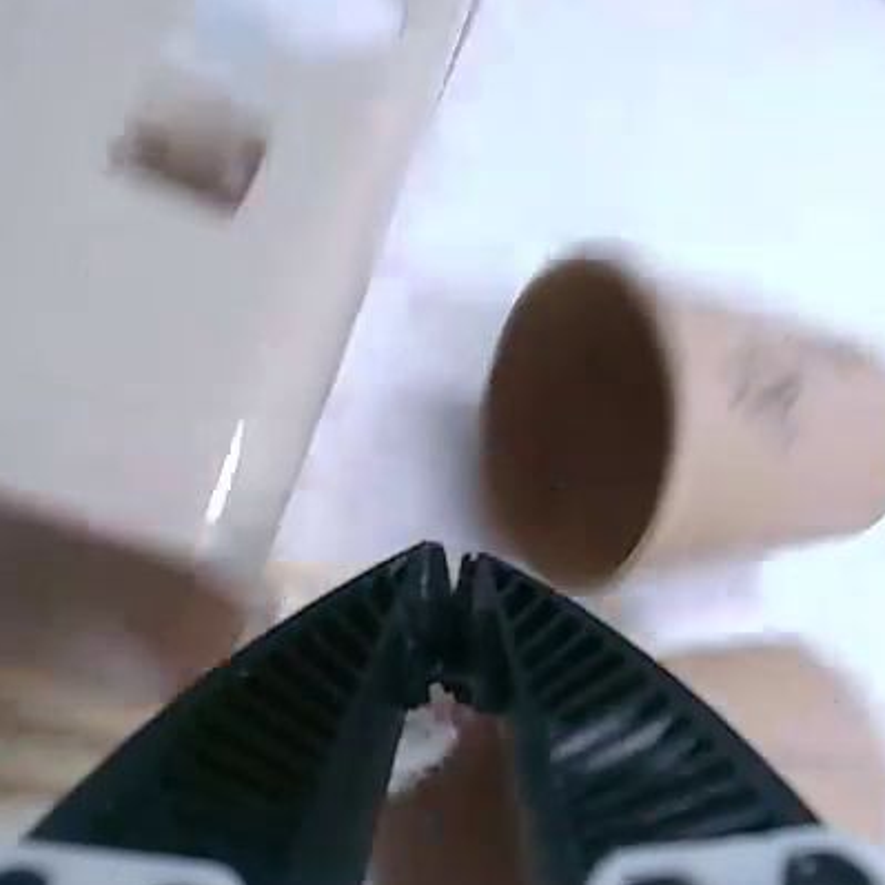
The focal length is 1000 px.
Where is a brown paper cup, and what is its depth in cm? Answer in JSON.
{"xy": [768, 458], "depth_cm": 19.7}
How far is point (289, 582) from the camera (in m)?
0.22
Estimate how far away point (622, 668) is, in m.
0.10
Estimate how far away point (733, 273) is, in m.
0.31
